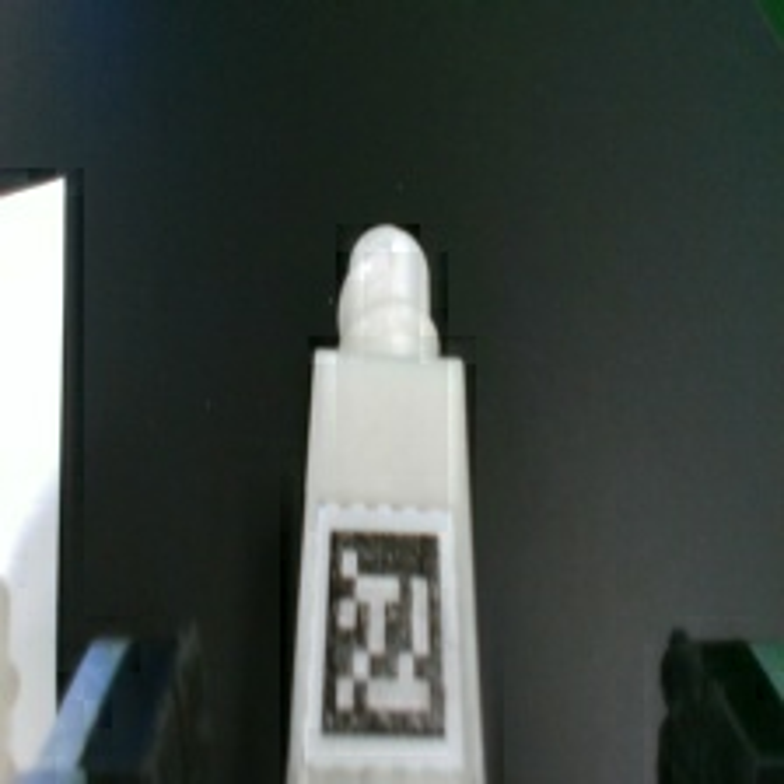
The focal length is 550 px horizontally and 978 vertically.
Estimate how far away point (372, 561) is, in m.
0.097
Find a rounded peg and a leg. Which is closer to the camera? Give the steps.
Rounded peg: pixel (393, 274), depth ≈ 12.8 cm
Leg: pixel (386, 526), depth ≈ 9.9 cm
Depths: 9.9 < 12.8
Closer to the camera: leg
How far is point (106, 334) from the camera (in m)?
0.148
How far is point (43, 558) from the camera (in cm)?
12.6
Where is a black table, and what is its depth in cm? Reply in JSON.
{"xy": [596, 316], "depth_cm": 16.0}
